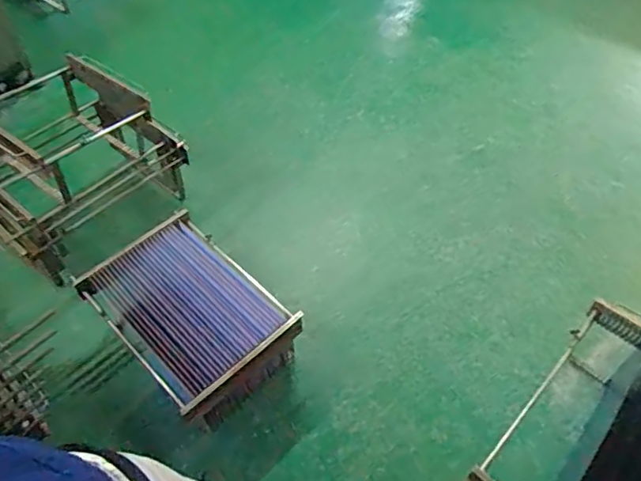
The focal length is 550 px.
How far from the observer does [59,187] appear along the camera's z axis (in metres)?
1.776

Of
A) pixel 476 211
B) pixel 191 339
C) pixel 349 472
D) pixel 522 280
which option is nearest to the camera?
pixel 349 472

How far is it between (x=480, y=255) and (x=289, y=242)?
72.5 centimetres

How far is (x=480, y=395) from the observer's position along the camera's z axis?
67.01 inches

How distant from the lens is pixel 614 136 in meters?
2.569

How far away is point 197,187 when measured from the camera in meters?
2.344

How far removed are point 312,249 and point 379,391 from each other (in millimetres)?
616

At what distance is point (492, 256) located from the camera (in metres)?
2.040

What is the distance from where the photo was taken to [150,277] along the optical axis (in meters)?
1.738

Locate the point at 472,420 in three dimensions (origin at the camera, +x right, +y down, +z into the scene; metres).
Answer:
(0.460, 0.545, 1.653)

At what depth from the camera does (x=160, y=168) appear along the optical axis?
2019 millimetres

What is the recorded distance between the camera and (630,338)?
5.201ft

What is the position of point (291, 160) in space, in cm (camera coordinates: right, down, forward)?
(-12.9, -35.3, 240.2)

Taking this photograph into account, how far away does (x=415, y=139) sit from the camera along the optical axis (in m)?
2.535

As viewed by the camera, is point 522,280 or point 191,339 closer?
point 191,339

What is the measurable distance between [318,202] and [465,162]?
2.291ft

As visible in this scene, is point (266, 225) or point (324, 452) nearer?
point (324, 452)

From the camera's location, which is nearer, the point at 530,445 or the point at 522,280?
the point at 530,445

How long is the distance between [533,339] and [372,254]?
63.9 cm

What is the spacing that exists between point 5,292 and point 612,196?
2.340 meters

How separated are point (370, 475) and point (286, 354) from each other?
0.442 metres

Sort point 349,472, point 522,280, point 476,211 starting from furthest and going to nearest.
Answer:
point 476,211 > point 522,280 > point 349,472

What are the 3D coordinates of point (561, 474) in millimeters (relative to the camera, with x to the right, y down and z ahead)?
(686, 664, 1553)
